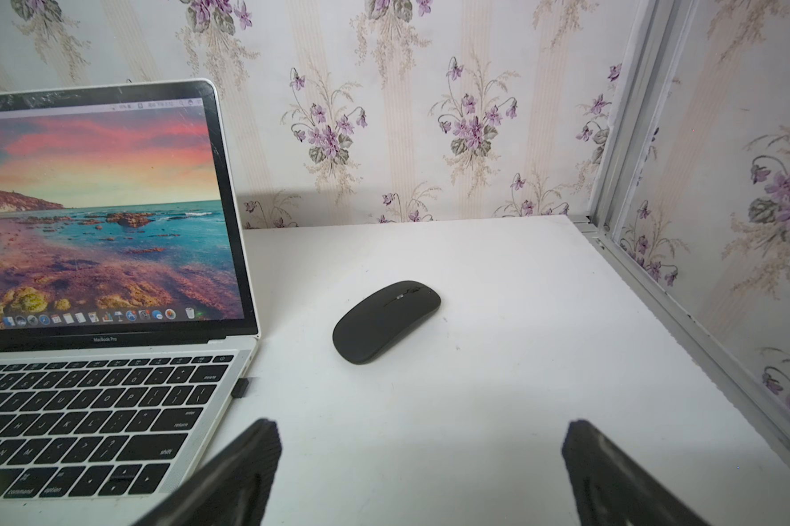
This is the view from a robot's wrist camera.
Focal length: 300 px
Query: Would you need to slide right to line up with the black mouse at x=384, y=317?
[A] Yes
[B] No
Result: [B]
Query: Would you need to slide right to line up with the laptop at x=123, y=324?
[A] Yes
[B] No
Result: [B]
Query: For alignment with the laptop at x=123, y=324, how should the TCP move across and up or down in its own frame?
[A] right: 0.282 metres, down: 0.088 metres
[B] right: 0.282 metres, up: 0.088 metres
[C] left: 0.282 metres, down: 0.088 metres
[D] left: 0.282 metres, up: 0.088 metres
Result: [C]
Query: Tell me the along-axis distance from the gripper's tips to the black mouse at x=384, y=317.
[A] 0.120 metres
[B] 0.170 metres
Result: [B]
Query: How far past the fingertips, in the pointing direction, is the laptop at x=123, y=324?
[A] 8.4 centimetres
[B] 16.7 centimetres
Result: [B]
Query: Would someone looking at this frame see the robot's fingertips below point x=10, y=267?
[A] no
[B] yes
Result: [B]
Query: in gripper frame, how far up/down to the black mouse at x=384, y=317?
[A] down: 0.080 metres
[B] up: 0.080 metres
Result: [A]
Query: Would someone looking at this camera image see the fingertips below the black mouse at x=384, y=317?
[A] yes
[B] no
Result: [A]
